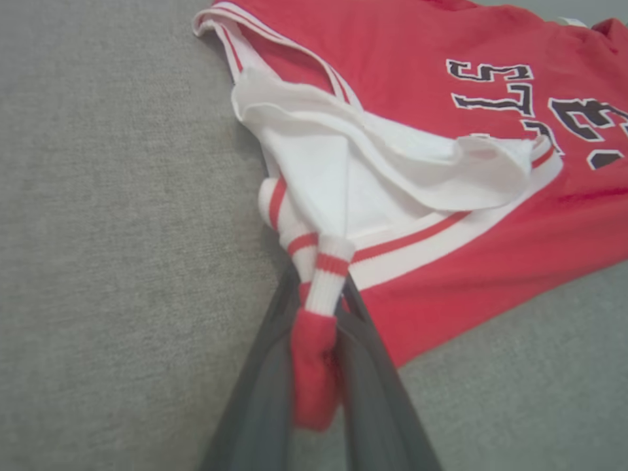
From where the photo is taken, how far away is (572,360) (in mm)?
131

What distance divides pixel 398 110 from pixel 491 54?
11.4cm

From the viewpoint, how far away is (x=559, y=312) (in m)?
0.140

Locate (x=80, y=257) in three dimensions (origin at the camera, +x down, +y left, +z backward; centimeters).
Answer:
(0.7, 7.6, -10.5)

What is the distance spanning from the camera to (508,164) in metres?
0.120

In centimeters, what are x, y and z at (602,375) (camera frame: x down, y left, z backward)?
(6.2, -12.8, -13.1)

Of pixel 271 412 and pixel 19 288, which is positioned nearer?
pixel 271 412

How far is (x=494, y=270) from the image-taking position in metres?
0.131

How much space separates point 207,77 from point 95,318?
0.378 feet

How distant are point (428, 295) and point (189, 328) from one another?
0.283ft

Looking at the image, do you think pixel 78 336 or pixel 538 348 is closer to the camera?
pixel 78 336

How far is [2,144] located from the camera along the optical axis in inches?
4.58

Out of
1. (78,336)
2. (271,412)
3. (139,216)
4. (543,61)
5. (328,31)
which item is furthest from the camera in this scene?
(543,61)

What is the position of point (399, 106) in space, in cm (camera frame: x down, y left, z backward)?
(-6.9, -4.6, -17.2)

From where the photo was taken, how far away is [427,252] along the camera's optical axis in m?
0.122

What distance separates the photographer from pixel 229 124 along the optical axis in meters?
0.143

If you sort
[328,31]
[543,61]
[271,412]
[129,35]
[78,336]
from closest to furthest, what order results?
[271,412] < [78,336] < [129,35] < [328,31] < [543,61]

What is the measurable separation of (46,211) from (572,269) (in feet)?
0.717

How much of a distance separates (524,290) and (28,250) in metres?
0.190

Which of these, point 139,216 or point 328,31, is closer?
point 139,216

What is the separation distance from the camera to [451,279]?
0.122m

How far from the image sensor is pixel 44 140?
0.120m

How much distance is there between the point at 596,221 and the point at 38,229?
23.9cm
